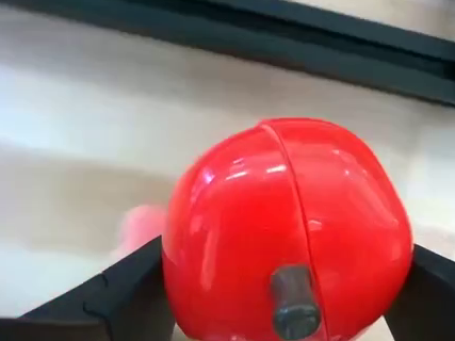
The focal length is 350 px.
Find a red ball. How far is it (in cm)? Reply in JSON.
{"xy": [288, 237], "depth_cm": 6.8}
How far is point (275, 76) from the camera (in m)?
0.140
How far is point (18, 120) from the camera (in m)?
0.138
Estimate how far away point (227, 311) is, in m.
0.071
